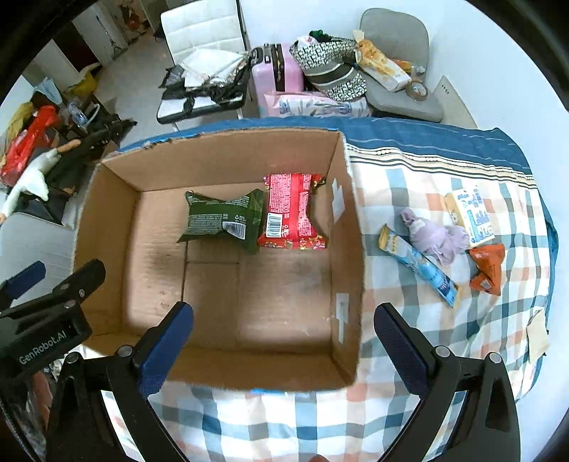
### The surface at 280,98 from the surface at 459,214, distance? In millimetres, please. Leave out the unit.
853

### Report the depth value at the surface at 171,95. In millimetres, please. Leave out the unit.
758

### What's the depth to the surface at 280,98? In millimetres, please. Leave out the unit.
813

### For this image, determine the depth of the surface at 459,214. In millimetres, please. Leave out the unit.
254

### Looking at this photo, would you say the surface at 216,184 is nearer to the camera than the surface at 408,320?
no

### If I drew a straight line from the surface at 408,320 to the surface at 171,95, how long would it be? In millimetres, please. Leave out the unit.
1160

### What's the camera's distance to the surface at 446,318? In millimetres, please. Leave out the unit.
246

